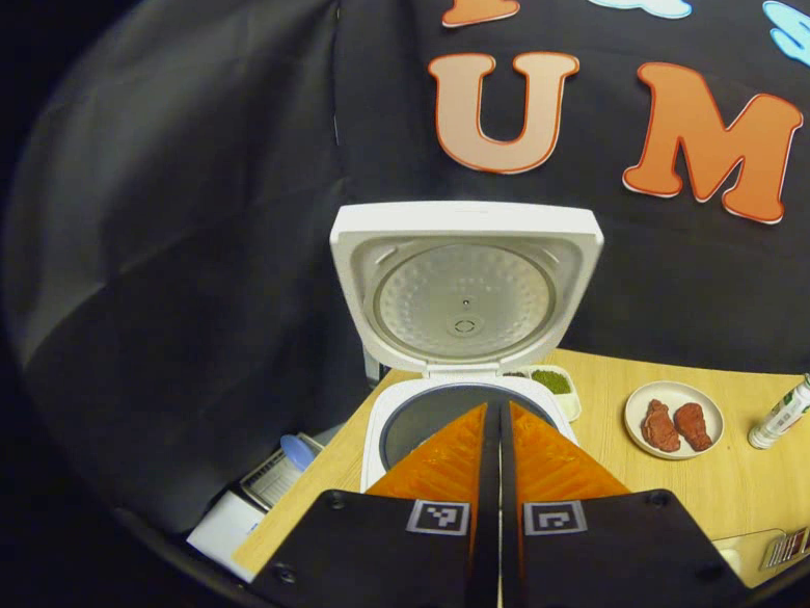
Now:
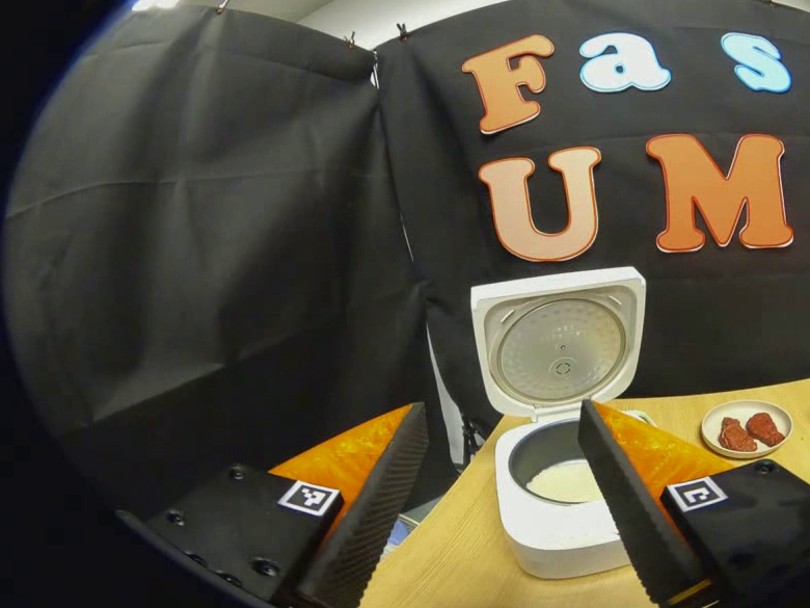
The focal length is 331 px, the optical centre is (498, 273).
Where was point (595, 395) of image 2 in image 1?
[506, 359]
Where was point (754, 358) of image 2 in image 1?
[701, 334]
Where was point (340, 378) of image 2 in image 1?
[239, 295]
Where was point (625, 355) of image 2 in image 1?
[552, 321]
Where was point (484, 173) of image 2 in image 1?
[435, 65]
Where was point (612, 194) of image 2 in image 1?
[582, 111]
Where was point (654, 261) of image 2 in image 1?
[615, 197]
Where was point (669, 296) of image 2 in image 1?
[625, 241]
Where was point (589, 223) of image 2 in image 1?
[546, 138]
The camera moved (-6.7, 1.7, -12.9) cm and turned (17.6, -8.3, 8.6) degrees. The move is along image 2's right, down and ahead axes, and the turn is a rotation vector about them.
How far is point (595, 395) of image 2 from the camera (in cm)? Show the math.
Match in image 1: (506, 359)
Lens distortion: too large to triangulate
Depth by eye ≈ 47.5 cm
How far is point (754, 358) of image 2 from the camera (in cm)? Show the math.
Match in image 1: (701, 334)
Lens distortion: too large to triangulate
Depth by eye ≈ 66.2 cm
